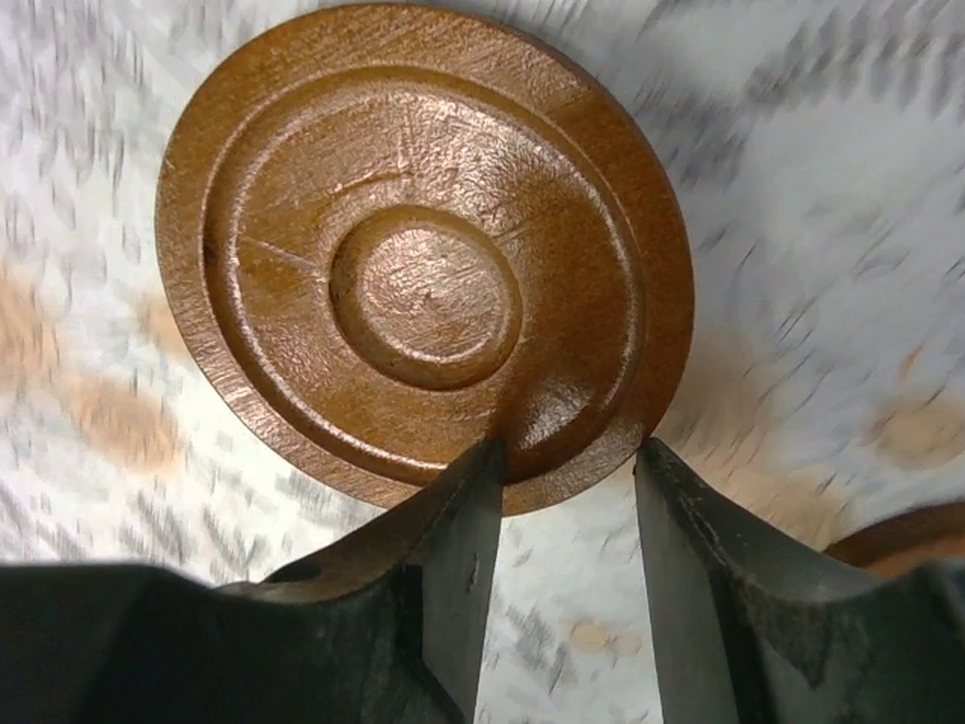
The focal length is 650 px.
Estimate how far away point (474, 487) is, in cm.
11.1
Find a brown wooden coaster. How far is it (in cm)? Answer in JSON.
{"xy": [425, 249], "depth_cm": 13.4}
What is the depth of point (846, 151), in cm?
11.9
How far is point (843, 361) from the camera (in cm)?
13.9
